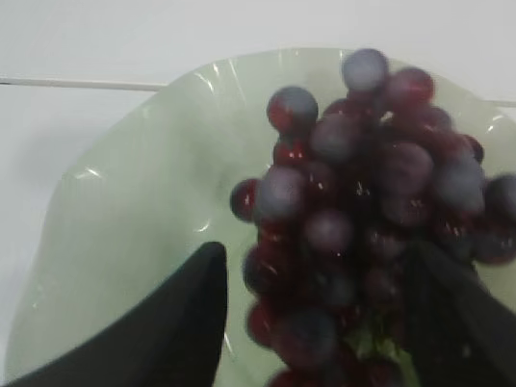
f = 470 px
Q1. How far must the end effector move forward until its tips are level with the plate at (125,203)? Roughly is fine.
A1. Around 7 centimetres to go.

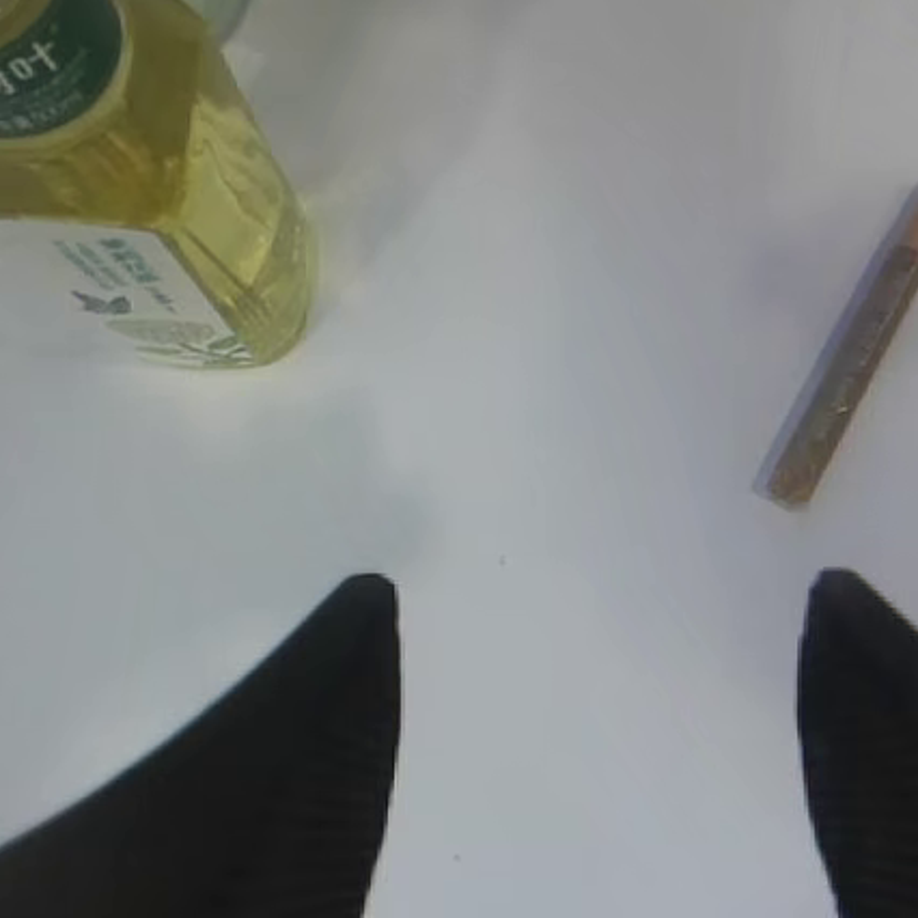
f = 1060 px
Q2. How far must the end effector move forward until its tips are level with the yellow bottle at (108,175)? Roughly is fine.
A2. Around 12 centimetres to go.

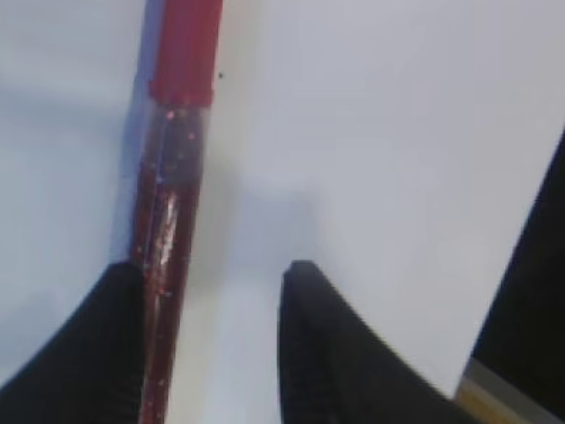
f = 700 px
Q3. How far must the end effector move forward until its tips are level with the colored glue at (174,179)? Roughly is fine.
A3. Around 3 centimetres to go.

